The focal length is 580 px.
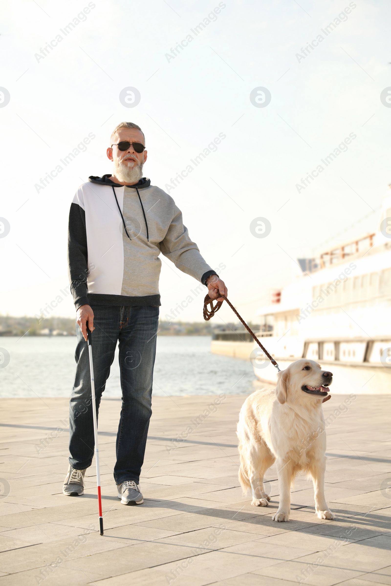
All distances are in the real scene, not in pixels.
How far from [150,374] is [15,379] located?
36.6m

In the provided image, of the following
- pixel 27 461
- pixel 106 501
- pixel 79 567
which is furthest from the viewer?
pixel 27 461

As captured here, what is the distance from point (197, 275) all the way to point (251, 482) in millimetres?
1368

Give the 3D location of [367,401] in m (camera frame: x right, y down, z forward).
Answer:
(3.03, 1.91, 10.26)

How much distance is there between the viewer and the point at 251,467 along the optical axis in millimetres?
3654

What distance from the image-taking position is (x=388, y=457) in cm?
502

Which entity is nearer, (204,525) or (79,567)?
(79,567)

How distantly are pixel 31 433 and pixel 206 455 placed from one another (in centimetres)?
241

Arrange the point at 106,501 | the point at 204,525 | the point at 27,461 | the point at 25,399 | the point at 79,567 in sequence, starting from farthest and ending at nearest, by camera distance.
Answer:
the point at 25,399 → the point at 27,461 → the point at 106,501 → the point at 204,525 → the point at 79,567

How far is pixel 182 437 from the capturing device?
6.24 m

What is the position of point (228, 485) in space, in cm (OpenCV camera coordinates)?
(23, 134, 404)

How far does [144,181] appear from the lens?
400 cm

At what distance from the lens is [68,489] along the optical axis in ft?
12.3

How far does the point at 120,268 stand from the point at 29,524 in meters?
1.58

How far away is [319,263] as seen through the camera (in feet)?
94.9

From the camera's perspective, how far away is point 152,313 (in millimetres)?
3816

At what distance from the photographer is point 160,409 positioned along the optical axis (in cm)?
898

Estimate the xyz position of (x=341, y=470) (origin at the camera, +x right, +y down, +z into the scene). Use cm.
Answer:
(114, 138, 453)

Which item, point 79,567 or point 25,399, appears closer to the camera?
point 79,567

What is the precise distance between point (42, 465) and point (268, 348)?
29.3m

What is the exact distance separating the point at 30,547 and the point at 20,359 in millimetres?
73270

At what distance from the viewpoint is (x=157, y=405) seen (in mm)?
9664

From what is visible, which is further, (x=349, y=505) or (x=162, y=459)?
(x=162, y=459)
